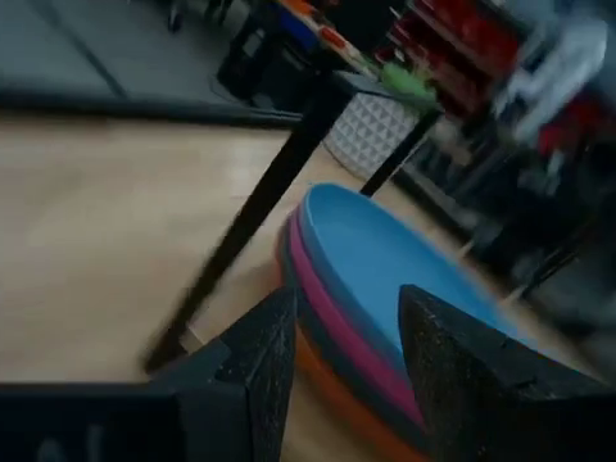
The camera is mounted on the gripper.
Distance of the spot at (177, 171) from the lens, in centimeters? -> Around 34.6 centimeters
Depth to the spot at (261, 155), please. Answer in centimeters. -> Around 46.5 centimeters
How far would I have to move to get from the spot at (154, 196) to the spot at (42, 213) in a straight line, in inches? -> Around 3.2 inches
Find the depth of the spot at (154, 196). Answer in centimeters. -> Around 30.8 centimeters
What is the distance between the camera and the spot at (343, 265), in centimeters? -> Around 27.8 centimeters
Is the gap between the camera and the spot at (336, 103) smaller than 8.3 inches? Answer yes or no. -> Yes
